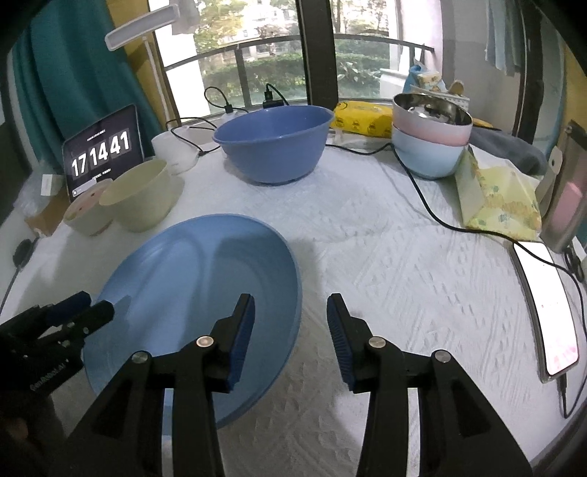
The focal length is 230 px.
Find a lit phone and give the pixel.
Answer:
(550, 305)

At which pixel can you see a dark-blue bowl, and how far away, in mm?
(273, 143), 223 mm

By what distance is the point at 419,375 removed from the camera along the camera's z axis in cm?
6.1

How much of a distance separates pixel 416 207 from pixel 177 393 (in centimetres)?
27.2

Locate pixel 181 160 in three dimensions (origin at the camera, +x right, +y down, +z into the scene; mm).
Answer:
(-223, -161, 405)

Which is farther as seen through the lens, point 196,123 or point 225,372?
point 196,123

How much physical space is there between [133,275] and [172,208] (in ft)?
0.47

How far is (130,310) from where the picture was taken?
6.54 inches

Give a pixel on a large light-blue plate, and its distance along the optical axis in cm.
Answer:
(190, 279), 19.0 cm

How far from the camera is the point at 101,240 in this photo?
268 mm

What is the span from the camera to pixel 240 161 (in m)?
0.26

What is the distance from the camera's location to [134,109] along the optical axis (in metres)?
0.36

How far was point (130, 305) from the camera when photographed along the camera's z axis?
16.9 centimetres

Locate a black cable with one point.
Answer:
(433, 212)

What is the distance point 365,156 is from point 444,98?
0.648 feet

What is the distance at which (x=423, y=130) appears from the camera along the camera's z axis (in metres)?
0.21

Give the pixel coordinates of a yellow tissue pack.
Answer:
(502, 205)

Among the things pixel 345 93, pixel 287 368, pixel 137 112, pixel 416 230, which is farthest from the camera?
pixel 345 93

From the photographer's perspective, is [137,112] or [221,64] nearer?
[137,112]

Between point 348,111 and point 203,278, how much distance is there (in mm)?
357

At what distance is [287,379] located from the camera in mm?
130

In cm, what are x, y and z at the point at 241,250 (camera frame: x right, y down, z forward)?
(-4.1, 0.9, 19.1)
